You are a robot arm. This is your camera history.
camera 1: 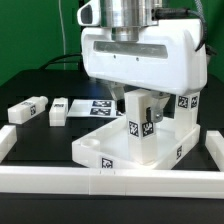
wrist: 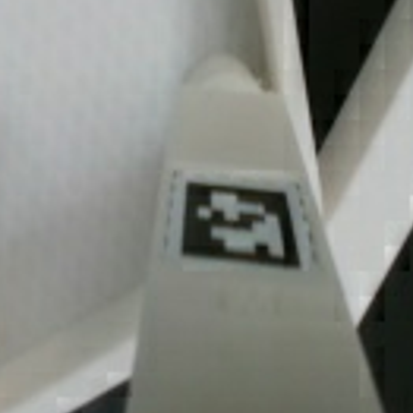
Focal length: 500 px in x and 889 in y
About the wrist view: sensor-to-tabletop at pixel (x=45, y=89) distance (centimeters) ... 16.7
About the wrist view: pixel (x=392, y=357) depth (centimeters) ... 19.2
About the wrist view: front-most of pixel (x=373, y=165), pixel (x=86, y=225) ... pixel (x=373, y=165)
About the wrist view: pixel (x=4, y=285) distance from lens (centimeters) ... 17.8
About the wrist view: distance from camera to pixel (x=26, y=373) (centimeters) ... 17.1
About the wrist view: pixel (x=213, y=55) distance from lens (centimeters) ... 16.5
